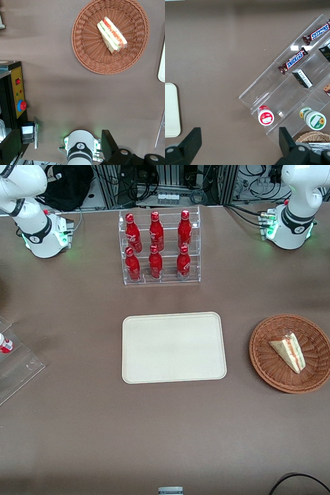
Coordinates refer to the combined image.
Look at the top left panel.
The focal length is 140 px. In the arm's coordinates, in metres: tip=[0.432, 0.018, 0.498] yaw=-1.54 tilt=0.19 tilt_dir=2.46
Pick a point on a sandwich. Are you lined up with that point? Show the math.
Sandwich: at (112, 35)
Going straight down, the gripper lands at: (82, 65)
Error right in the picture ≈ 0.111 m
Error up in the picture ≈ 0.125 m
Picture right, in the arm's axes = (cos(yaw), sin(yaw)) = (cos(-1.54), sin(-1.54)) = (0.031, -1.000)
Picture up, in the arm's axes = (-sin(yaw), cos(yaw)) = (1.000, 0.031)
Move = error right · picture right + error up · picture up = 0.111 · (0.031, -1.000) + 0.125 · (1.000, 0.031) = (0.128, -0.107) m
New position = tip + move = (0.432, 0.018) + (0.128, -0.107) = (0.560, -0.089) m
Length of the move = √(0.128² + (-0.107)²) = 0.167 m
Lined up (within 0.02 m)? 0.167 ≥ 0.02, so no
